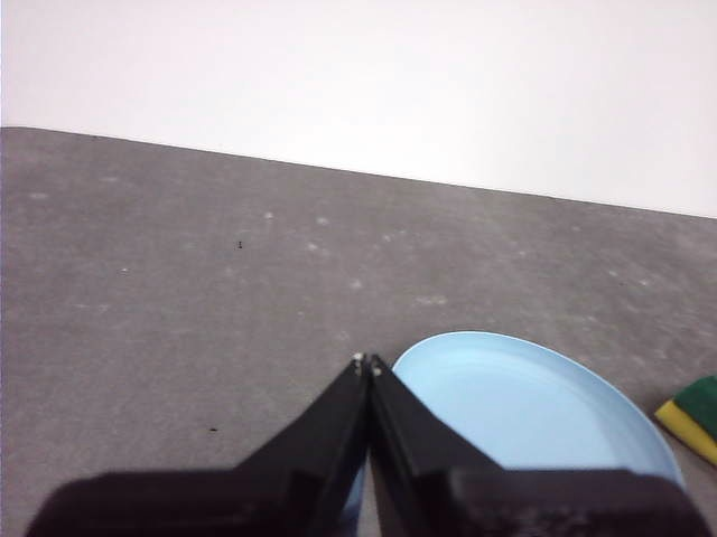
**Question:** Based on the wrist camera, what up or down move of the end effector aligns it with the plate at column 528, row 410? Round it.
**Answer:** down 17 cm

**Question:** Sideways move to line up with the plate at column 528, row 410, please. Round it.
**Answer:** right 12 cm

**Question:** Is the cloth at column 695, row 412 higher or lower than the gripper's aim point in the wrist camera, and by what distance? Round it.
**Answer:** down 17 cm

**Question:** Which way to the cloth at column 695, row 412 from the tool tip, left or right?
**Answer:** right

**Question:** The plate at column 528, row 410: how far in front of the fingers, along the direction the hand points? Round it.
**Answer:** about 22 cm

